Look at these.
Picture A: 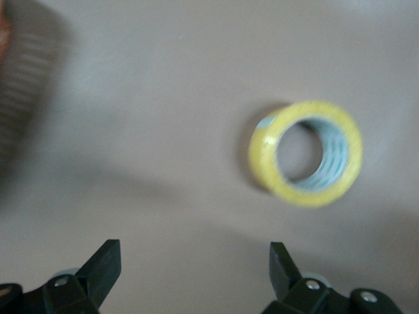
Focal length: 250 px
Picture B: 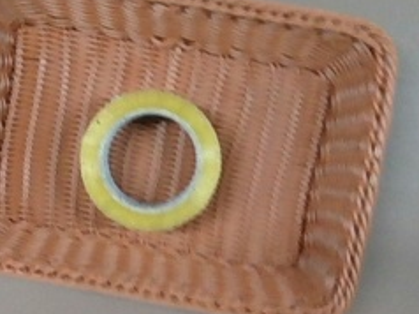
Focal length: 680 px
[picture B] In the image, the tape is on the left.
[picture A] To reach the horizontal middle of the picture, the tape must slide left.
